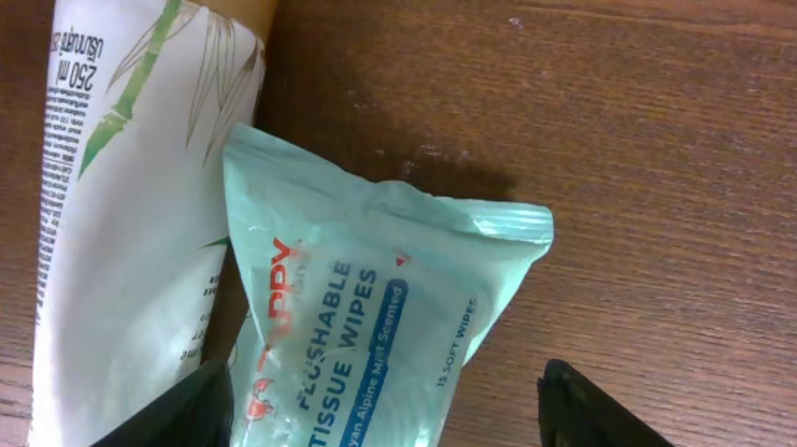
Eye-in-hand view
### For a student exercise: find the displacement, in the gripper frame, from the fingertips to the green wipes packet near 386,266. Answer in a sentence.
The fingertips need to go 0.1 cm right, 1.7 cm up and 1.8 cm forward.

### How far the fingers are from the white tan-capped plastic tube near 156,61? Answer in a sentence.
It's 8.3 cm.

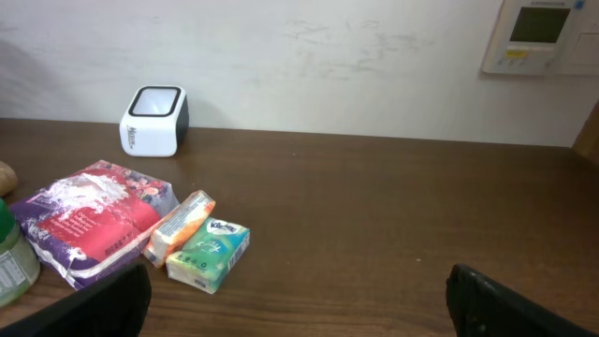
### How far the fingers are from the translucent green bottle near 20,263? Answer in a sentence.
It's 30.2 cm.

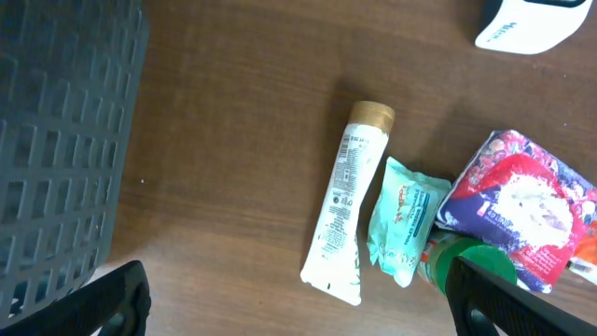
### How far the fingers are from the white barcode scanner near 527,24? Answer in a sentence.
It's 38.2 cm.

